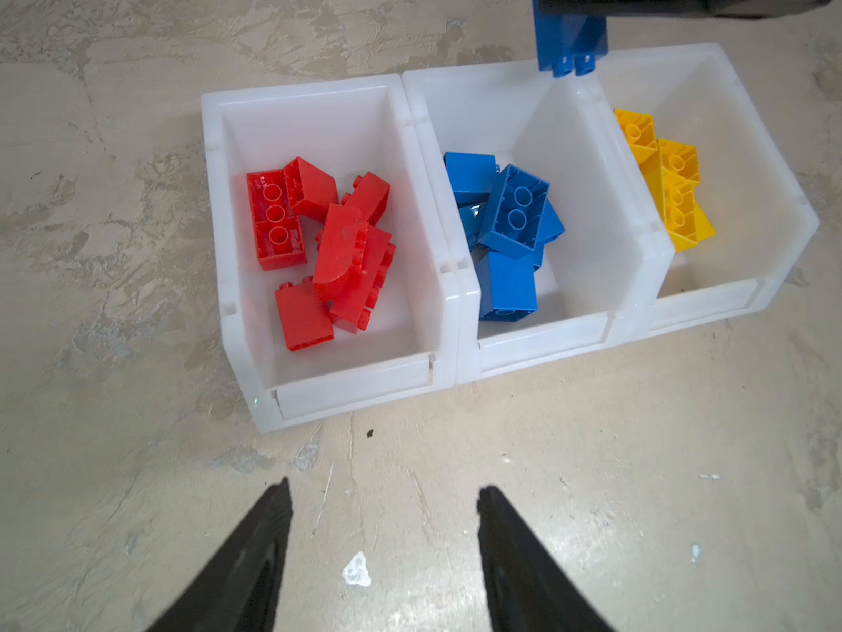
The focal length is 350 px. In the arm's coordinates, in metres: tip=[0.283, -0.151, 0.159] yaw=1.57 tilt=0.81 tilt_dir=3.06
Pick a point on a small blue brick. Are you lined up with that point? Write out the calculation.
Small blue brick: at (507, 286)
Going straight down, the gripper lands at: (364, 471)
Offset right in the picture ~ 0.093 m
Offset up in the picture ~ 0.108 m
Picture right, in the arm's axes = (cos(yaw), sin(yaw)) = (cos(1.57), sin(1.57)) = (0.001, 1.000)
Picture up, in the arm's axes = (-sin(yaw), cos(yaw)) = (-1.000, 0.001)
Move = offset right * picture right + offset up * picture up = 0.093 * (0.001, 1.000) + 0.108 * (-1.000, 0.001) = (-0.108, 0.093) m
New position = tip + move = (0.283, -0.151) + (-0.108, 0.093) = (0.175, -0.058) m
Distance to move = sqrt((-0.108)**2 + 0.093**2) = 0.143 m
Lined up (within 0.02 m)? 0.143 >= 0.02, so no
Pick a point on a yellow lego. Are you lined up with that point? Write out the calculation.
Yellow lego: at (672, 174)
Going straight down, the gripper lands at: (364, 471)
Offset right in the picture ~ 0.214 m
Offset up in the picture ~ 0.181 m
Picture right, in the arm's axes = (cos(yaw), sin(yaw)) = (cos(1.57), sin(1.57)) = (0.001, 1.000)
Picture up, in the arm's axes = (-sin(yaw), cos(yaw)) = (-1.000, 0.001)
Move = offset right * picture right + offset up * picture up = 0.214 * (0.001, 1.000) + 0.181 * (-1.000, 0.001) = (-0.181, 0.214) m
New position = tip + move = (0.283, -0.151) + (-0.181, 0.214) = (0.102, 0.063) m
Distance to move = sqrt((-0.181)**2 + 0.214**2) = 0.280 m
Lined up (within 0.02 m)? 0.280 >= 0.02, so no
